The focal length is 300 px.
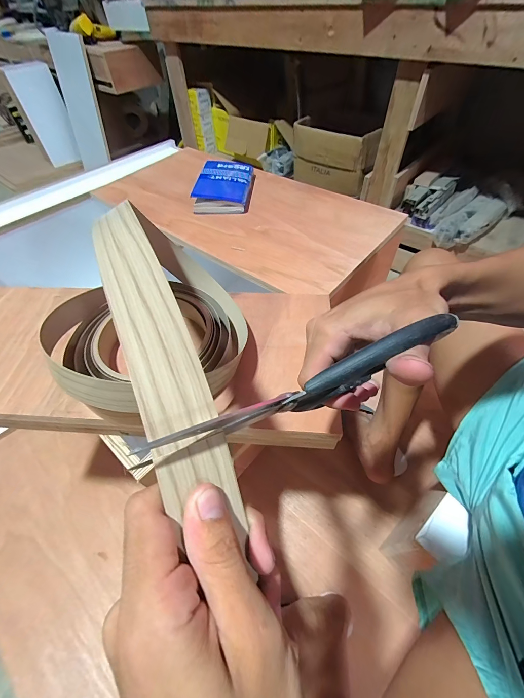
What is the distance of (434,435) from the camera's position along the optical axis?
31.05 inches

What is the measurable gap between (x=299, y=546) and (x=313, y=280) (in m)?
0.58

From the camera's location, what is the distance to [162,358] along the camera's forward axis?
0.17 metres

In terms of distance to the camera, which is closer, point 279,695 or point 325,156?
point 279,695

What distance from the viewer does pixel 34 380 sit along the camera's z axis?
16.55 inches

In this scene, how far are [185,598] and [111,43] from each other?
2.93 m

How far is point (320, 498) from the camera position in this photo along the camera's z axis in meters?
0.71

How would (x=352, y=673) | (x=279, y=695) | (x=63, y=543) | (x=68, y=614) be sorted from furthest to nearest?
(x=63, y=543) > (x=68, y=614) > (x=352, y=673) > (x=279, y=695)

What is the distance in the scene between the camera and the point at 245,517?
0.16 m

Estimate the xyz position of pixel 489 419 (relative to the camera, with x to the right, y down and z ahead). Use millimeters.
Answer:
(343, 106, 446)

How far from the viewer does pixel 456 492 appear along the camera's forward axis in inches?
19.41

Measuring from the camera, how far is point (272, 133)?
1524 mm

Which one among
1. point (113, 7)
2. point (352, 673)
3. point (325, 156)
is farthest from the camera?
point (113, 7)

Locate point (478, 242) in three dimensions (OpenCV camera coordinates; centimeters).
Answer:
(80.0, -39.2, 109.1)

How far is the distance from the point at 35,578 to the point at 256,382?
69.8 cm

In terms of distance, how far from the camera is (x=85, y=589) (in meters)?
0.63

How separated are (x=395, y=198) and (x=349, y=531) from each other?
3.934ft

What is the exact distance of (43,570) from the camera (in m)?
0.65

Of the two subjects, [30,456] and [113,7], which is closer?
[30,456]

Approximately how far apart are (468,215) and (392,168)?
0.34m

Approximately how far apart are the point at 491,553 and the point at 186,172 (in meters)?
1.14

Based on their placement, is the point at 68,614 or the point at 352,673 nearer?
the point at 352,673

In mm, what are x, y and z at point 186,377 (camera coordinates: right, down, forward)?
(-43, 16, 166)
